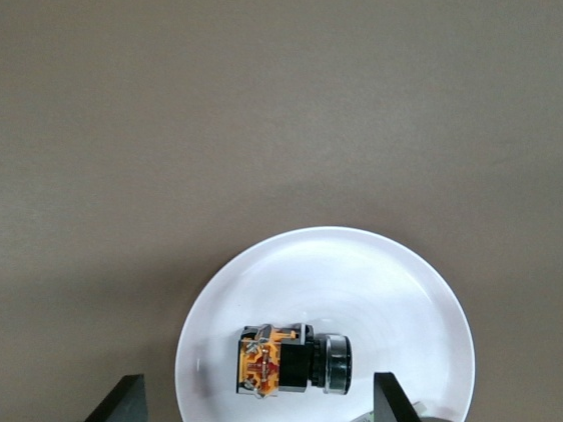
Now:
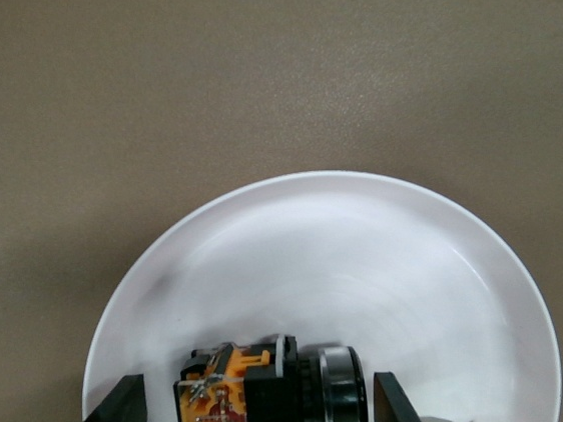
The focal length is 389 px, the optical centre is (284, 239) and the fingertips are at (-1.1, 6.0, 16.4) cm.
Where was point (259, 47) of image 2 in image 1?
[305, 138]
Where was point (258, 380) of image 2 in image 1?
[290, 344]
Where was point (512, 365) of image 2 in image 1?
[447, 364]
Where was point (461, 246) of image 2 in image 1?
[423, 285]
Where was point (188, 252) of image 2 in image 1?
[251, 265]
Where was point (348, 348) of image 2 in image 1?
[344, 337]
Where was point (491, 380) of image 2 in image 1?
[433, 373]
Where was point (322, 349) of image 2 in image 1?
[328, 335]
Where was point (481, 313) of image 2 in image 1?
[431, 329]
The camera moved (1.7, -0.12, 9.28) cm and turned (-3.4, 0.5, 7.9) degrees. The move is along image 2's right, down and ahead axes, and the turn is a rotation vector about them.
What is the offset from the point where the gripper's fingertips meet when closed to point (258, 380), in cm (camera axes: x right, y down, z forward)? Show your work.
Match in image 1: (290, 344)
Lens distortion: small
Without the rotation = (290, 344) rotated by (3.4, -0.5, -7.9) degrees = (299, 318)
Shift in y = 318 - 380 = -62 px
Pixels from centre = 318 - 239 = 79 px
Depth = (focal length * move down - pixels from centre * move ahead) / shift = (389 * (-0.12) - 79 * 9.28) / (-62) = (-46.68 - 733.12) / (-62) = -779.8 / (-62) = 12.6 cm
Right of the camera = (x - centre x) * depth / focal length = (258 - 284) * 12.6 / 389 = -0.8 cm
Down from the camera = (y - centre y) * depth / focal length = (380 - 239) * 12.6 / 389 = 4.6 cm
From the fingertips = (right, down, depth) - fingertips = (-0.8, 4.6, 12.6) - (-1.1, 6.0, 16.4) = (0.3, -1.4, -3.8) cm
Would closing now pinch that exact spot? no
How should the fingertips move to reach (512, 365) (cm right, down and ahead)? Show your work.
Match in image 1: (447, 364)
Lens distortion: small
Without the rotation = (447, 364) rotated by (3.4, -0.5, -7.9) degrees = (454, 316)
Shift in x = 454 - 512 = -58 px
Pixels from centre = 454 - 284 = 170 px
Depth = (focal length * move right - pixels from centre * move ahead) / shift = (389 * 1.7 - 170 * 9.28) / (-58) = (661.3 - 1577.6) / (-58) = -916.3 / (-58) = 15.8 cm
Right of the camera: about 9.4 cm
Down from the camera: about 5.2 cm
From the fingertips = (right, down, depth) - fingertips = (9.4, 5.2, 15.8) - (-1.1, 6.0, 16.4) = (10.5, -0.8, -0.6) cm
Would closing now pinch that exact spot? no
